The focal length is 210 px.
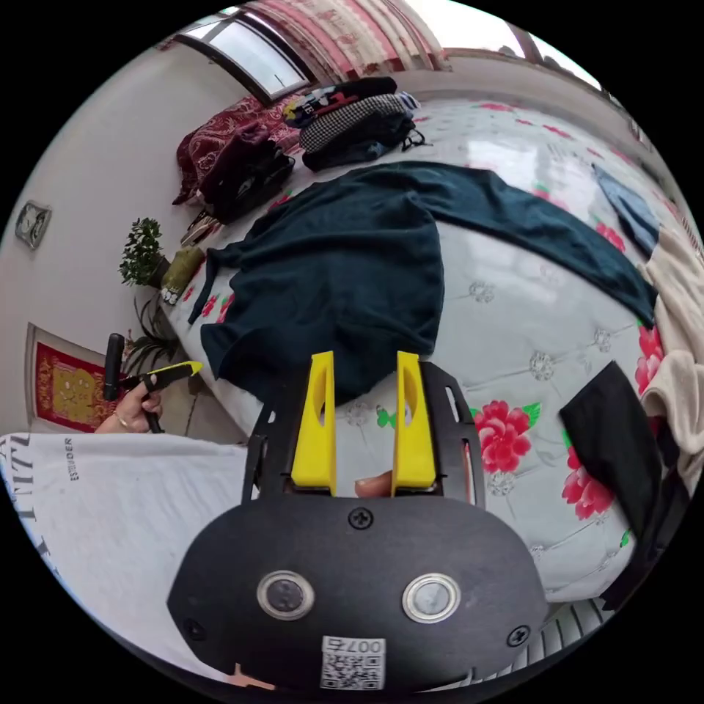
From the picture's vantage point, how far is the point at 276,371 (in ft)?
1.328

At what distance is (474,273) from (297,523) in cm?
41.0

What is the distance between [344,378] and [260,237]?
1.973 ft

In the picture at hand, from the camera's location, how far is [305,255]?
0.485m

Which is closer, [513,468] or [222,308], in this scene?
[513,468]

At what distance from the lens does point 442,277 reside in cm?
32.2

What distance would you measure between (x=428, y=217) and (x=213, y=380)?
703 millimetres

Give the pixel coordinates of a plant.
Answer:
(143,252)

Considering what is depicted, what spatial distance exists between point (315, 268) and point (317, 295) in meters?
0.084

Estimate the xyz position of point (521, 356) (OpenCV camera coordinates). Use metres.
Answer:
(0.259, -0.005, 0.247)

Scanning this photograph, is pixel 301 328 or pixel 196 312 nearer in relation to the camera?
pixel 301 328

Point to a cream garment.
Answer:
(674,367)

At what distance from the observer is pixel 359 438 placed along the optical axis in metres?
0.310

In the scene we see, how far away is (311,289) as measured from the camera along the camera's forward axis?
43.4cm

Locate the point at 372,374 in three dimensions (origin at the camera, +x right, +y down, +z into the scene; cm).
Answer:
(3.7, 2.3, 32.1)

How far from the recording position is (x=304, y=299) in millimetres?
432

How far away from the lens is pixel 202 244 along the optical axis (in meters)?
1.159

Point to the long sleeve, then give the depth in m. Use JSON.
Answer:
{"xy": [345, 272], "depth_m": 0.410}

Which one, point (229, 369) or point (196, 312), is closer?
point (229, 369)

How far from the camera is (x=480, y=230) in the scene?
1.068 ft
